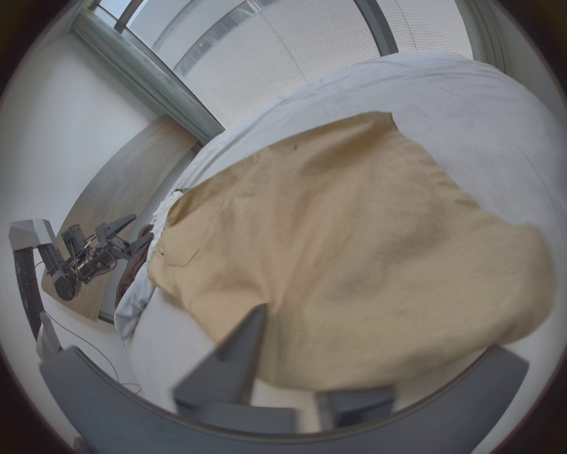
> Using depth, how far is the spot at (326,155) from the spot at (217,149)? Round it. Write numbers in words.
Twenty-seven inches.
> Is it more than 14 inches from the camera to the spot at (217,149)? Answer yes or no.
Yes.
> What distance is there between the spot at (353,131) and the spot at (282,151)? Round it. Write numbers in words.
Four inches.
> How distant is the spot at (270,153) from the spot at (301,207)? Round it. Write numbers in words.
Four inches.
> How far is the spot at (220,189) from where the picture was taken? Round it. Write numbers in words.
Nine inches.
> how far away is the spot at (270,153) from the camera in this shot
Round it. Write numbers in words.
Eight inches.
